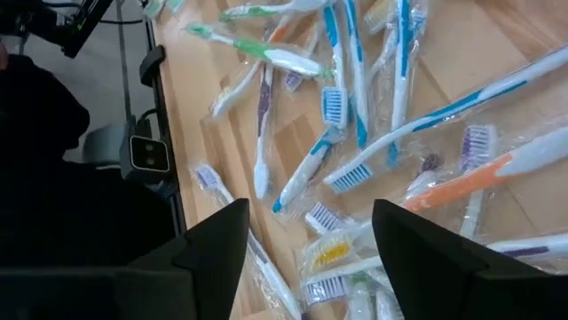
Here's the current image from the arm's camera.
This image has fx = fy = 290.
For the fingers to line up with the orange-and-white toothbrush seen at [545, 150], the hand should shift 0.125m to the right.
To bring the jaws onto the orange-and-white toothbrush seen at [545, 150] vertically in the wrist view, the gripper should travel 0.009m up.
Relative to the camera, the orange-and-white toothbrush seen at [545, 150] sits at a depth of 0.149m.
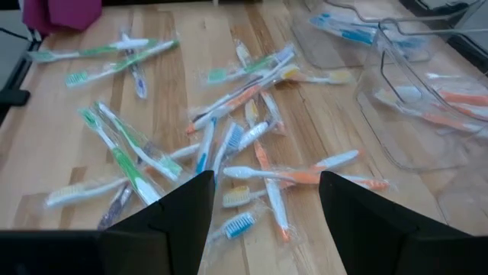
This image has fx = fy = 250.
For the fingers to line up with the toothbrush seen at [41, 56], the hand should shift 0.325m to the left.
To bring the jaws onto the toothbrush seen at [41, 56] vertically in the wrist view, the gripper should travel 0.040m up.
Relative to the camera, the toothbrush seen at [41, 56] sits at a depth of 0.381m.
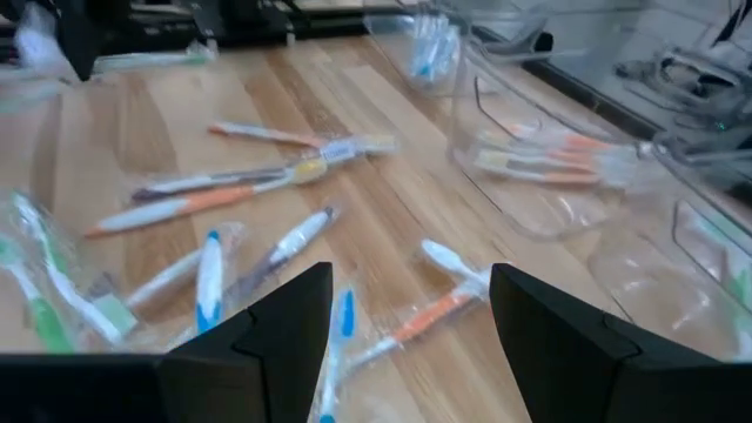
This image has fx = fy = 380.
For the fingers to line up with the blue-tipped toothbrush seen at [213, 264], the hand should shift 0.113m to the left.
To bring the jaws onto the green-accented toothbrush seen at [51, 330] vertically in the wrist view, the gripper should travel 0.069m down.
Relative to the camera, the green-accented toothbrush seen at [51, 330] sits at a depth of 0.194m.
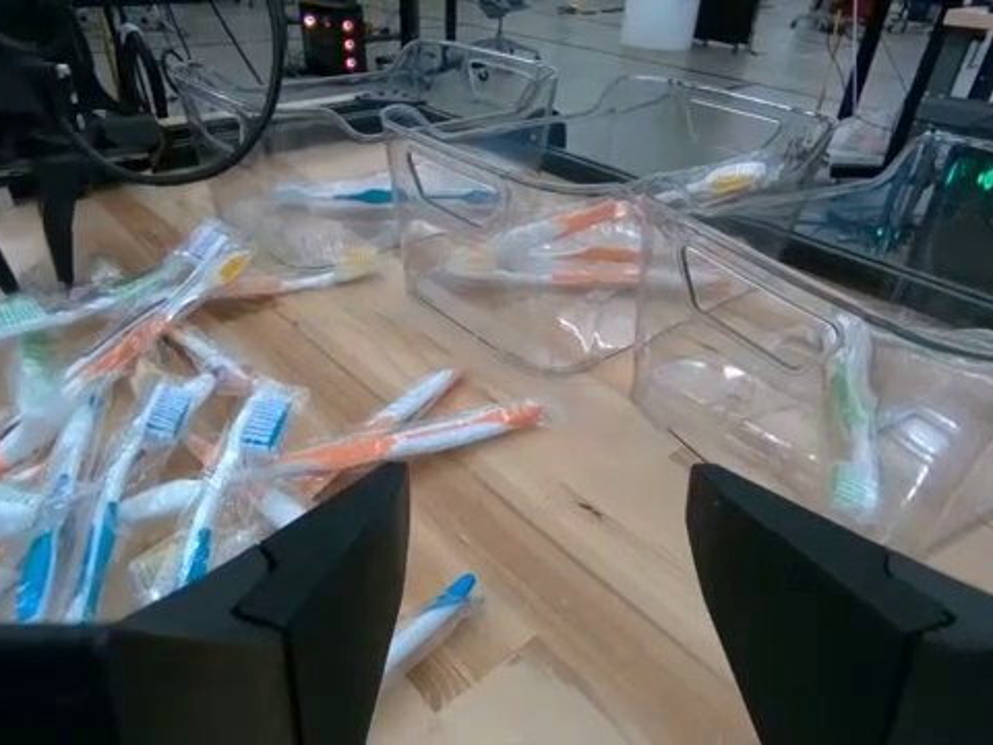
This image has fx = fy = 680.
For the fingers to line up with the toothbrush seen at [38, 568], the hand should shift 0.152m to the left.
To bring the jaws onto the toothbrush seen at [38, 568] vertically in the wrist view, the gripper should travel 0.075m down.
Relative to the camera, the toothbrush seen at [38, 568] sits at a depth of 0.211m.
